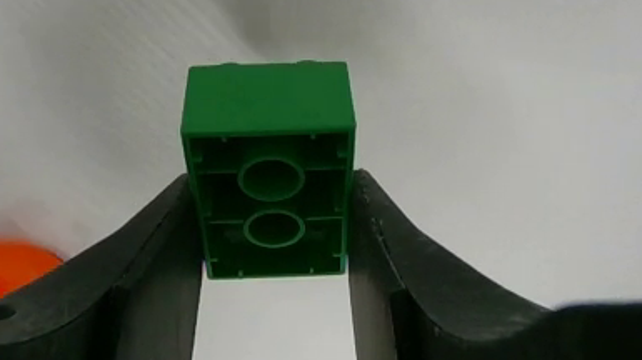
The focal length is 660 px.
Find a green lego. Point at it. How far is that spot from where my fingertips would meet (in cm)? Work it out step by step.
Where the fingertips would meet: at (277, 188), depth ≈ 14.9 cm
Green lego: at (269, 130), depth ≈ 11.6 cm
Forward = object depth - fingertip depth = 11.6 - 14.9 = -3.3 cm
Right of the fingertips ≈ 0.0 cm
Down from the fingertips ≈ -1.4 cm
Total distance = sqrt(forward^2 + right^2 + down^2) = sqrt((-3.3)^2 + 0.0^2 + (-1.4)^2) = 3.6 cm
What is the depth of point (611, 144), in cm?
19.2
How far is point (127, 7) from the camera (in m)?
0.168
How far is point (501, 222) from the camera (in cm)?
20.8
